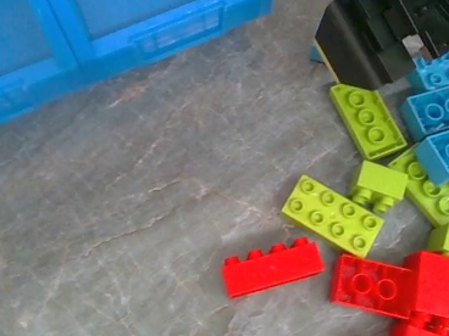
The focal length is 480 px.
### If this photo were rotated 180 degrees, which would then sit nearer the top edge, the lime brick located at (315, 207) or the red lego located at (293, 264)?
the red lego

### Suppose a fan blew on the lime brick located at (315, 207) from the side that faces away from the centre of the picture. Which way would it get pushed, right or left?
left

### If the gripper moved right, as seen from its wrist camera, would that carry it toward the lime brick located at (315, 207)?
yes

